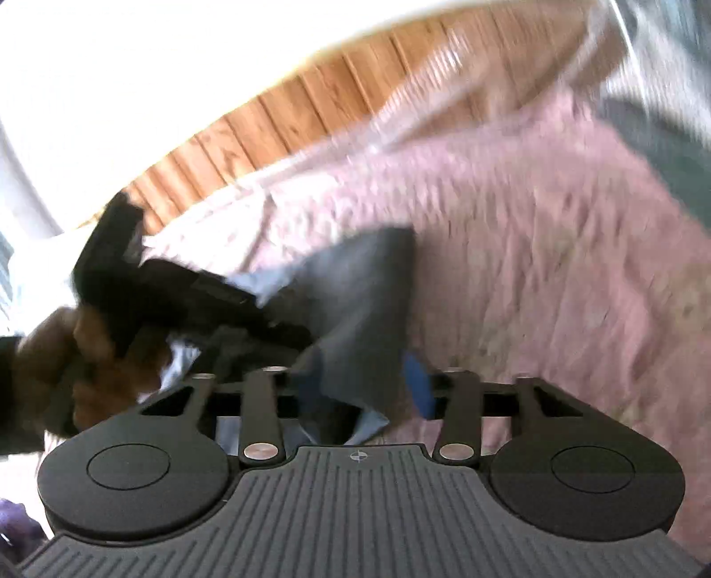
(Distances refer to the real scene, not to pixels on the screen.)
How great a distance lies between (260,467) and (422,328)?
246mm

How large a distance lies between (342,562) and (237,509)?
0.78 inches

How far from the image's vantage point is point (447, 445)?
6.4 centimetres

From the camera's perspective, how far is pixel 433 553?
37mm

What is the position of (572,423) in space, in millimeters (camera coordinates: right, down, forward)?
(50, 28, 64)

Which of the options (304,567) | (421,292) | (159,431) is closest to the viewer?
(304,567)

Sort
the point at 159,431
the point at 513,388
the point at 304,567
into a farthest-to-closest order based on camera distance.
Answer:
the point at 513,388
the point at 159,431
the point at 304,567

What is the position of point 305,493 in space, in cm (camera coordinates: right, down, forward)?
(-1.0, 3.3, 5.0)

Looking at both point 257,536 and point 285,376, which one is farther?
point 285,376

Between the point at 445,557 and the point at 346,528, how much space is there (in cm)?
1.6

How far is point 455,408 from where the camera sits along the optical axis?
0.079 m

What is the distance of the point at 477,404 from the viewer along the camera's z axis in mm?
80

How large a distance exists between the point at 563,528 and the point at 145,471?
0.076 m

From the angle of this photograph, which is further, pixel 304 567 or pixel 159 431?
pixel 159 431

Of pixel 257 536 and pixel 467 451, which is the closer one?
pixel 257 536

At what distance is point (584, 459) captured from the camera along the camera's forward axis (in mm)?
51

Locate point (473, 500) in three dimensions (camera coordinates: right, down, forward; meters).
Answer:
(0.019, 0.033, 0.046)

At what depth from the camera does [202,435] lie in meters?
0.062

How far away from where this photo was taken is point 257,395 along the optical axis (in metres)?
0.084

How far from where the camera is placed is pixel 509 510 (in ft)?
0.143

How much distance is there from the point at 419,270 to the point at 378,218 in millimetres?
137

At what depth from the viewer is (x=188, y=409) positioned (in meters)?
0.071
